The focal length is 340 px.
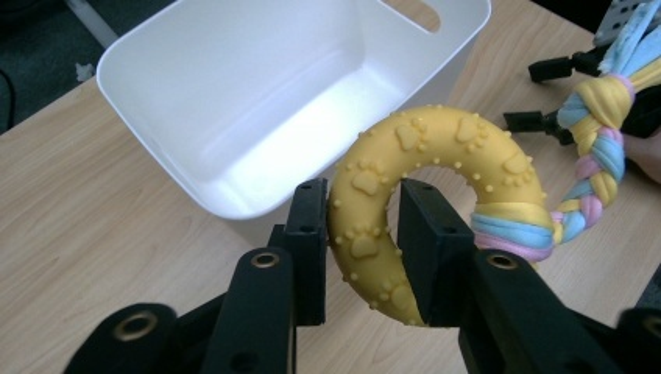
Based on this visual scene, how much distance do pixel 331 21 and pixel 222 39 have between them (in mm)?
135

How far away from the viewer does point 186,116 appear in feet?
1.067

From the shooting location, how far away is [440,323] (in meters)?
0.079

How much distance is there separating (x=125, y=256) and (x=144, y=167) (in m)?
0.099

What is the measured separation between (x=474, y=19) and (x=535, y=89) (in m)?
0.187

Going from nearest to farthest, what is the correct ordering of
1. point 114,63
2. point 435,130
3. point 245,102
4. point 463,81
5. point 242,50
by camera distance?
point 435,130, point 114,63, point 242,50, point 245,102, point 463,81

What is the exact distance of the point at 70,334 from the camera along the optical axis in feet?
0.992

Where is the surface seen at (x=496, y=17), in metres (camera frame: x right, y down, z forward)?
(0.230, -0.232, 0.460)

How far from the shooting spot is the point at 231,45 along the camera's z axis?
0.316 m

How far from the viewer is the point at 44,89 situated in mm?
1208

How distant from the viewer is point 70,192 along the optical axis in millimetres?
359

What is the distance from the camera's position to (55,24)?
133.5cm

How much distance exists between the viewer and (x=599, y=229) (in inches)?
13.43

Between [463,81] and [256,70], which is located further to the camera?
[463,81]

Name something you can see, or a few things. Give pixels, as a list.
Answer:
- yellow ring toy (454, 139)

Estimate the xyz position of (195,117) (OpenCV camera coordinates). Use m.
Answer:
(-0.133, -0.069, 0.335)

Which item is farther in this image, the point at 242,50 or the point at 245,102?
the point at 245,102

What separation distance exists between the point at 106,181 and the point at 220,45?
19.7cm
